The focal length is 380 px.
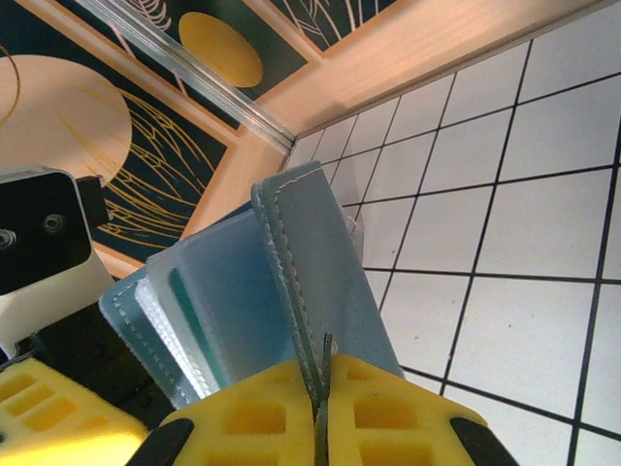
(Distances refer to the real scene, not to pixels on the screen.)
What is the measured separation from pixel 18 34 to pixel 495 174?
2.571 ft

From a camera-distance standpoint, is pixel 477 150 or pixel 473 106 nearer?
pixel 477 150

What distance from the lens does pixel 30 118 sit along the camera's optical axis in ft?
2.144

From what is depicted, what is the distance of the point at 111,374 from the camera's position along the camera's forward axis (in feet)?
0.536

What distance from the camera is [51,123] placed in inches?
26.40

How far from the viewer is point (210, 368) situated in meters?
0.117

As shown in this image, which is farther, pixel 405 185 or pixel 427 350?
pixel 405 185

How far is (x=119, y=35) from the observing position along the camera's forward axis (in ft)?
2.416

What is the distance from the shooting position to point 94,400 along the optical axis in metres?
0.108

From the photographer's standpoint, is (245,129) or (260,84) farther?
(245,129)

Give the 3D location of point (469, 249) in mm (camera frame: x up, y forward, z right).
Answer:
(-12, 373, 155)

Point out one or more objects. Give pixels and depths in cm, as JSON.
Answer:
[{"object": "teal credit card", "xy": [192, 316], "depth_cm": 11.8}]

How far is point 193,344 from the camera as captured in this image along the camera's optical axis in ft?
0.393

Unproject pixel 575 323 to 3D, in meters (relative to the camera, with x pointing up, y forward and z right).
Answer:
(-0.062, 0.273, 0.191)

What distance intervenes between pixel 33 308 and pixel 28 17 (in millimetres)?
742

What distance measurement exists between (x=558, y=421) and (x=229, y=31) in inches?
28.46

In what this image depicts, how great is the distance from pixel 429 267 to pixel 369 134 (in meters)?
0.302

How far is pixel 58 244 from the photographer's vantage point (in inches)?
6.27
